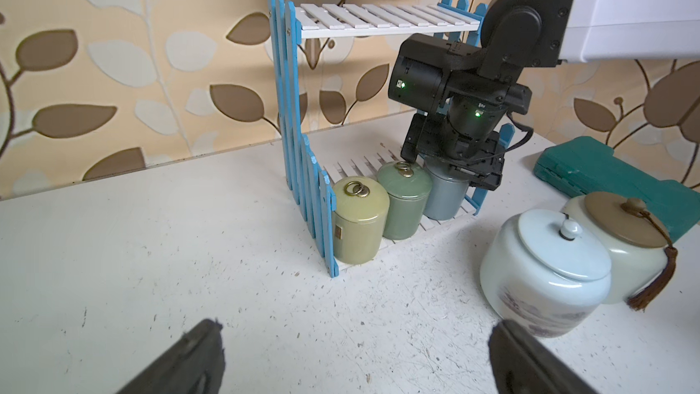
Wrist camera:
**Question:** Quick one: lateral offset from the jaws to the yellow-green canister at pixel (361, 195) (m)?
**Answer:** right by 0.003 m

**Question:** Left/right offset of the green canister at pixel (403, 178) with respect to the end effector (m)?
**Answer:** right by 0.061 m

**Question:** The green canister at pixel (403, 178): how far in front of the fingers, along the direction the hand points (m)?
**Answer:** 0.283 m

